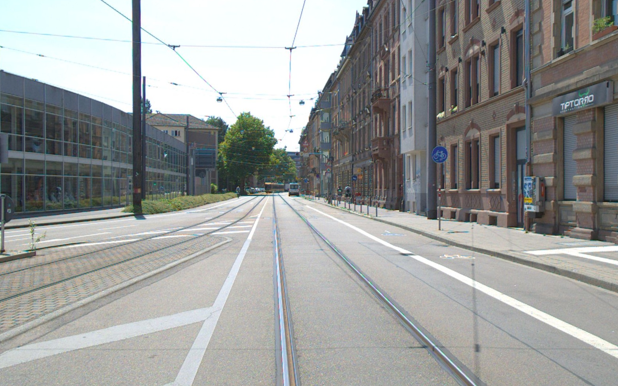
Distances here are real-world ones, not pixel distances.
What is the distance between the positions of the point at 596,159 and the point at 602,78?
1.99 meters

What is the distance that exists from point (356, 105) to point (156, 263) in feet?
169

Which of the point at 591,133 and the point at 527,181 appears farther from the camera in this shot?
the point at 527,181

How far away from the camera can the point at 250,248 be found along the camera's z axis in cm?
1613

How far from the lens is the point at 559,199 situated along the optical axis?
18.4 metres

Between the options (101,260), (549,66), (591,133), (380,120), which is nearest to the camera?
(101,260)

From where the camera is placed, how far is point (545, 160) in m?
19.0

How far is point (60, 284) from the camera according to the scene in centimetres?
1009

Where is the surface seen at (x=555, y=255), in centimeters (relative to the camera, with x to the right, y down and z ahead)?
(516, 124, 1312)

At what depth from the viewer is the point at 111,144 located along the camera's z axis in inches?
1848

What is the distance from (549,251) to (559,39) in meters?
7.44

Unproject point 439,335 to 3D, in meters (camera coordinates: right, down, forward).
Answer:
(1.36, 1.42, 6.57)

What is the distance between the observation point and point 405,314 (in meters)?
7.77

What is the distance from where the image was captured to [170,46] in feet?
61.7

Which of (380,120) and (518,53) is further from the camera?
(380,120)

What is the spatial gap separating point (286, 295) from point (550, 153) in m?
12.3

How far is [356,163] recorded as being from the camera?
62.3 metres

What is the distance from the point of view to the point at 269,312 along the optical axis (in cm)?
785

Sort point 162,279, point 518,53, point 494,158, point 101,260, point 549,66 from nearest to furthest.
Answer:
point 162,279 < point 101,260 < point 549,66 < point 518,53 < point 494,158

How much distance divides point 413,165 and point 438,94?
6.78 m

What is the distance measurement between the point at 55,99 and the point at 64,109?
1201 mm

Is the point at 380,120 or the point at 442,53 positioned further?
the point at 380,120

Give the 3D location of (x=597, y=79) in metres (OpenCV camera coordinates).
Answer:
(7.28, -2.73, 15.71)
